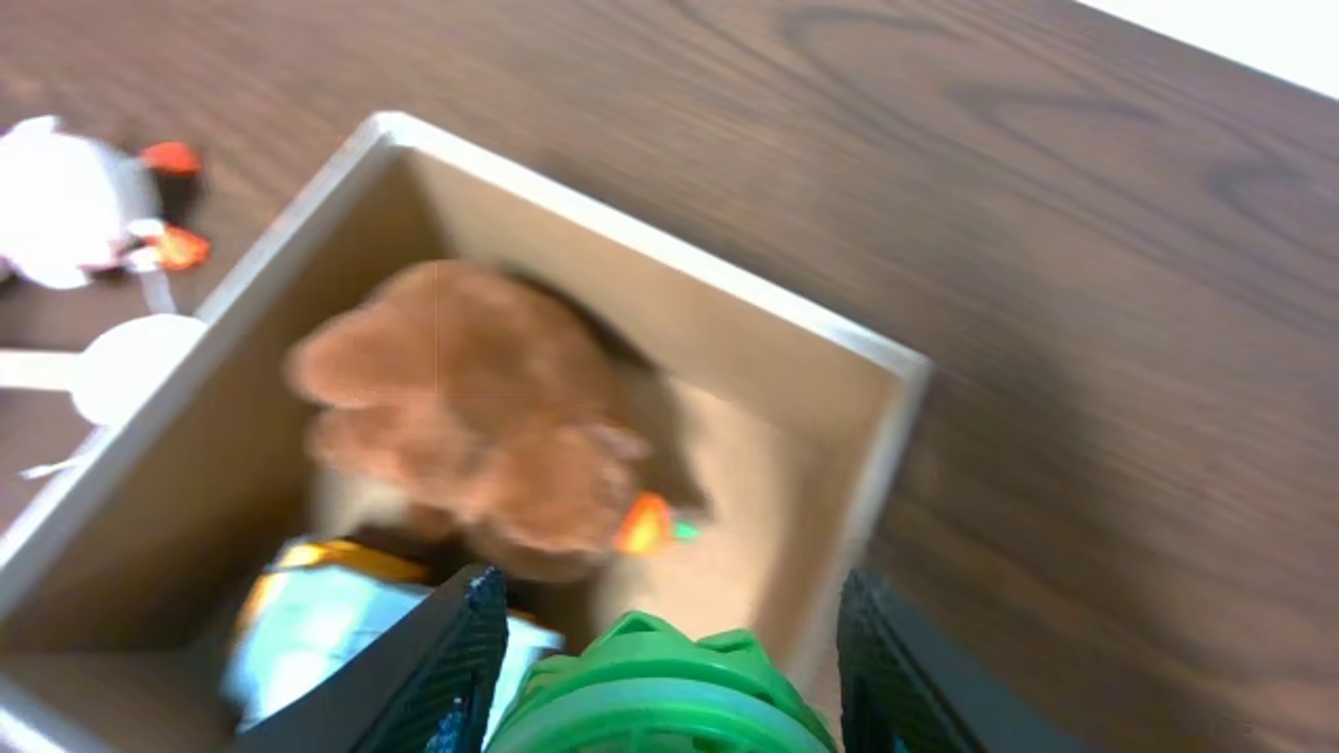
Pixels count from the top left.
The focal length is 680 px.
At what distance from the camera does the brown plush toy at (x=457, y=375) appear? 21.1 cm
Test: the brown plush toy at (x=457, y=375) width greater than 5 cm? yes
